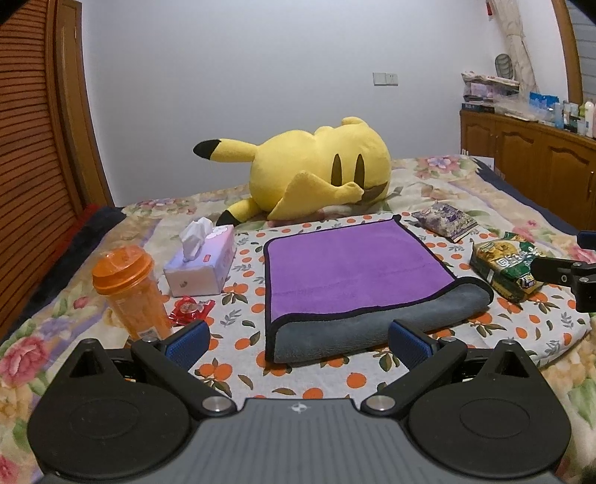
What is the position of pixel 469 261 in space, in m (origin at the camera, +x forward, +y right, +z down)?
(0.421, 0.295, 0.007)

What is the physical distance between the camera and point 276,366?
0.296 meters

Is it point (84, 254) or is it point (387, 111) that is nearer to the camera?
point (84, 254)

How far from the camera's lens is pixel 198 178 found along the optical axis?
5.461ft

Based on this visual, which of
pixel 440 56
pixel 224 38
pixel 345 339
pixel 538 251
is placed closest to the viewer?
pixel 345 339

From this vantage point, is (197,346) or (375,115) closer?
(197,346)

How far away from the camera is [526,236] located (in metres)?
0.499

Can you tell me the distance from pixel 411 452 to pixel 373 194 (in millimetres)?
701

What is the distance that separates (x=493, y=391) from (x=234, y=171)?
5.858 feet

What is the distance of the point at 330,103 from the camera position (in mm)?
1522

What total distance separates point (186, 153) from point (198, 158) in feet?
0.298

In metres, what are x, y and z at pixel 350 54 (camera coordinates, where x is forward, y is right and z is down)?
(1.365, 0.310, -1.262)

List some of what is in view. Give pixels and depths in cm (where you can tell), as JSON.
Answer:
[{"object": "tissue box", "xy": [201, 268], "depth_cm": 40.5}, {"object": "yellow plush", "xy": [317, 175]}, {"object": "orange-print cloth", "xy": [242, 328], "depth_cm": 35.6}, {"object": "purple towel", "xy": [346, 268], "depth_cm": 44.8}, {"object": "green snack bag", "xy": [510, 268], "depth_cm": 32.6}, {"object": "orange cup", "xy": [130, 290], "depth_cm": 26.2}]

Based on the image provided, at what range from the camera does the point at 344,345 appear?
0.966 ft

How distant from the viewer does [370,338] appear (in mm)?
298

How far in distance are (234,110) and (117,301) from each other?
155.5 cm

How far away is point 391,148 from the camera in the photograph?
1.697 meters

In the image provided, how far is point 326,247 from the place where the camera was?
20.39 inches
